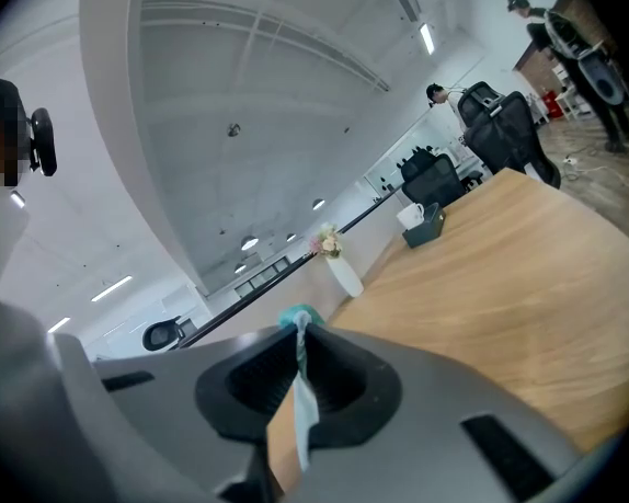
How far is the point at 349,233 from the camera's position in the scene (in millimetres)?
875

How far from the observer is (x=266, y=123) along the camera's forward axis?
101.38 inches

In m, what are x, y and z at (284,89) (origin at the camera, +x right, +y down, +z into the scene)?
(-0.475, -2.805, 2.089)

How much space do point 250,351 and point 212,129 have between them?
10.593 feet

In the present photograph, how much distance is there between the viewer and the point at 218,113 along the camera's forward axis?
1.81 metres

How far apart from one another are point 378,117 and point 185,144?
510.6cm

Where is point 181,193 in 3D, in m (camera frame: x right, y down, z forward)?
(-2.683, -1.158, 2.624)

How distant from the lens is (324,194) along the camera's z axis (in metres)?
6.39

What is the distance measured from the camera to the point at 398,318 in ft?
1.20

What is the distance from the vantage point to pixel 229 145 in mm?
2500

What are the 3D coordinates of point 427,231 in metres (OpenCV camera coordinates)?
(0.453, -0.074, 0.592)

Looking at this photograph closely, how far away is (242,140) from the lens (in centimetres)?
260.8

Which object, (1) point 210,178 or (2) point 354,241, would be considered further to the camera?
(1) point 210,178

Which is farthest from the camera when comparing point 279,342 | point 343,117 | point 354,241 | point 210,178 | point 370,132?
point 370,132

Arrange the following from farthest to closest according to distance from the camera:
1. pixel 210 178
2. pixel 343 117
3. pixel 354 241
1. pixel 343 117
2. pixel 210 178
3. pixel 354 241

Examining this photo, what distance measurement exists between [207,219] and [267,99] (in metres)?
3.25

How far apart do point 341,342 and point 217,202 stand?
4.45m

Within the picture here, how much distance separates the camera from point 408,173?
4.305 ft

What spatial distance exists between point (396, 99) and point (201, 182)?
5492 millimetres

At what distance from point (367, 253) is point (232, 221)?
191.84 inches

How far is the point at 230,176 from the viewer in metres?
3.23

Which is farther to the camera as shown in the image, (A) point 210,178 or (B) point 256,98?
(A) point 210,178

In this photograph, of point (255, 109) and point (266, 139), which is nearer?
point (255, 109)
